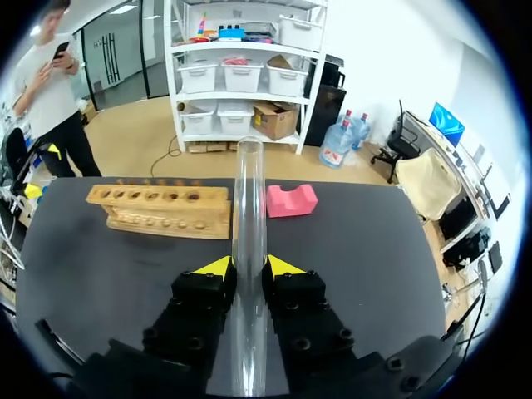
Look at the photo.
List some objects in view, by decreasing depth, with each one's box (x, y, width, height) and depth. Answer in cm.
- white storage shelf: [183, 120, 117, 25], 149.4 cm
- white plastic bin: [218, 101, 36, 34], 134.7 cm
- cardboard box: [253, 101, 46, 39], 134.6 cm
- white plastic bin: [180, 100, 37, 35], 133.2 cm
- white storage shelf: [175, 81, 134, 24], 120.0 cm
- white plastic bin: [266, 65, 42, 31], 110.6 cm
- white plastic bin: [221, 62, 43, 30], 108.6 cm
- white plastic bin: [178, 61, 39, 32], 104.4 cm
- pink foam block: [267, 184, 51, 34], 29.4 cm
- wooden test tube rack: [86, 185, 145, 54], 25.0 cm

